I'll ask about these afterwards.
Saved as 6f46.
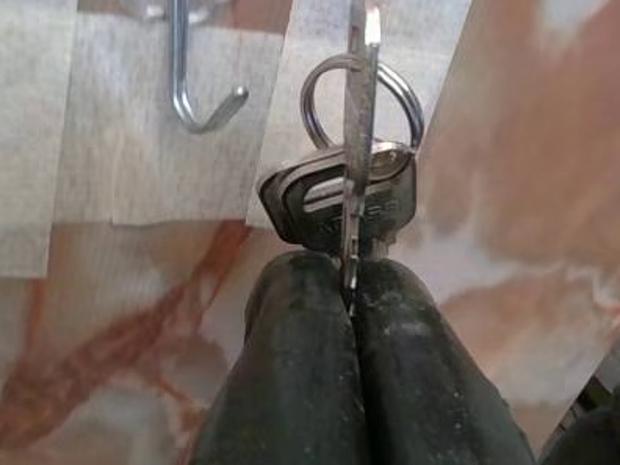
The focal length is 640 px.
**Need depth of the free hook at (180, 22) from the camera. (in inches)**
Approximately 3.8 inches.

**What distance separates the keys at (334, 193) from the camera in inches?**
Approximately 4.3 inches.

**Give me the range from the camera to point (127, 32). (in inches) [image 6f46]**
Approximately 3.7 inches.

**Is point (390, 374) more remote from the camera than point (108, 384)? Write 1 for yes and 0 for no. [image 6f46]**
0

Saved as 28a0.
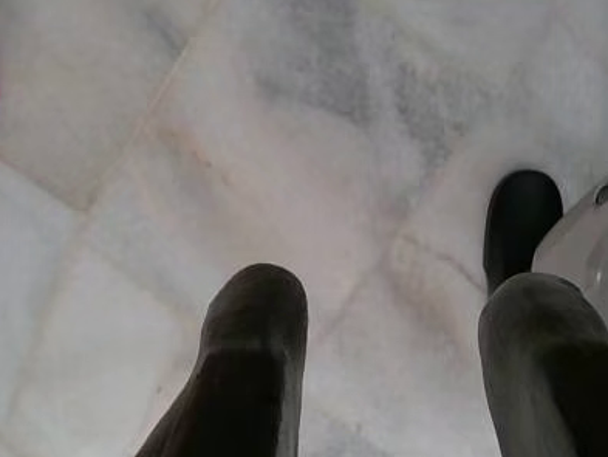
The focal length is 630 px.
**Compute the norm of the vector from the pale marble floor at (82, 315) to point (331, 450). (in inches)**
Approximately 11.8 inches.

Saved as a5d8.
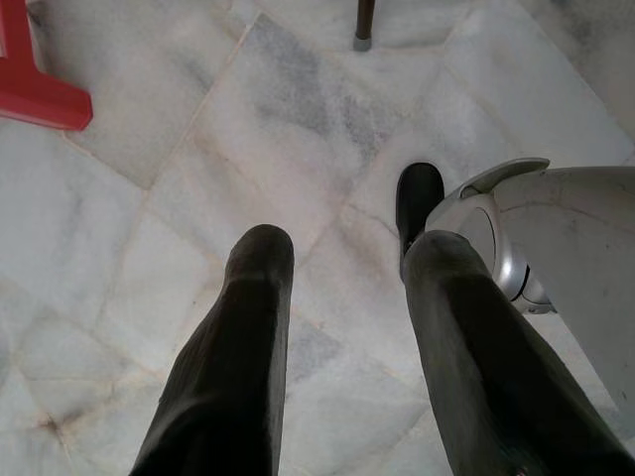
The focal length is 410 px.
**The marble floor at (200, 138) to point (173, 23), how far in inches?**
Approximately 6.7 inches.

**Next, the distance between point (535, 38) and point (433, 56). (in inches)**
Approximately 5.5 inches.

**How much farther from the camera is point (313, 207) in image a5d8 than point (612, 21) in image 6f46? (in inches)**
19.8 inches.

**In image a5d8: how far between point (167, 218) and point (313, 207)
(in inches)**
Approximately 9.5 inches.

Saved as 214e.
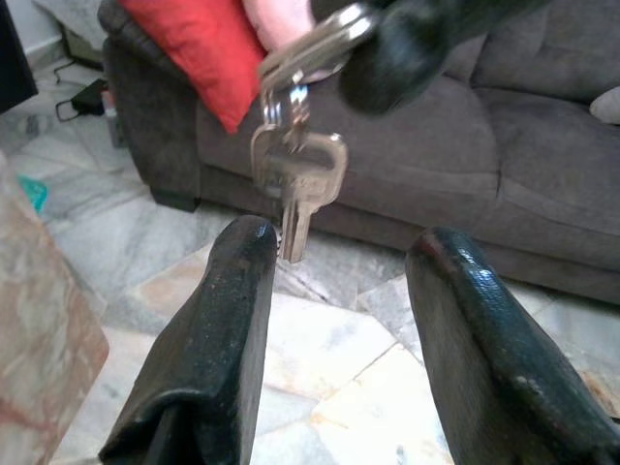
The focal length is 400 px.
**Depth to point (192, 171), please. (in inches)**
Approximately 39.5 inches.

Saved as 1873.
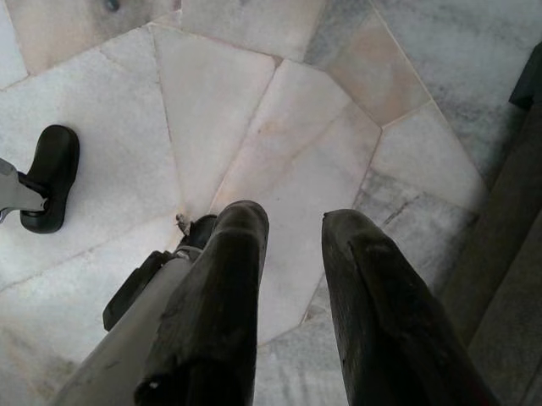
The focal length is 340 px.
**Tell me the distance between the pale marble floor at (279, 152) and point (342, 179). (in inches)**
Approximately 5.1 inches.

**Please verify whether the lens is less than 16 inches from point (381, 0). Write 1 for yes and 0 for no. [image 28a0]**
0

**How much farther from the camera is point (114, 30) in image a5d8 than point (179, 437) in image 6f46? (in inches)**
18.0 inches.

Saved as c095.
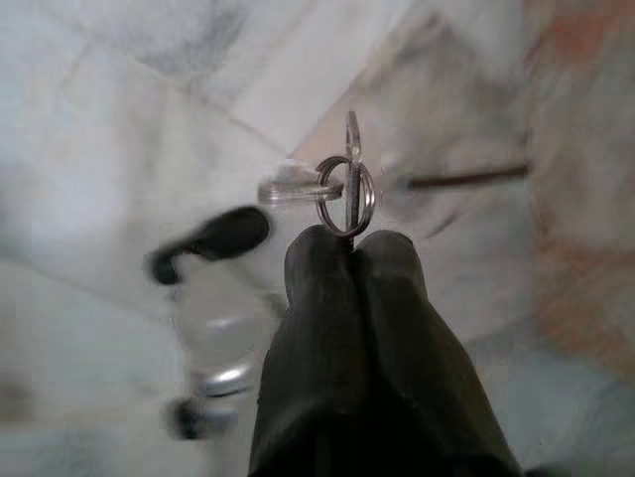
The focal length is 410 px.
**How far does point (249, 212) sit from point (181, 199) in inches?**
Approximately 4.0 inches.

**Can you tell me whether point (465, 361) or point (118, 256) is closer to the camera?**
Point (465, 361).

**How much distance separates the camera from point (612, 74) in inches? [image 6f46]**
Approximately 5.6 inches.

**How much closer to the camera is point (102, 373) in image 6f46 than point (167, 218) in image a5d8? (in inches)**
21.0 inches.

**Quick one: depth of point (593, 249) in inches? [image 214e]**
Approximately 36.3 inches.

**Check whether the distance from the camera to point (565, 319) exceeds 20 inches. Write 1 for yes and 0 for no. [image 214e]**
1

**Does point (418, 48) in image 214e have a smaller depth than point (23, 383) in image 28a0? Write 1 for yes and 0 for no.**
1

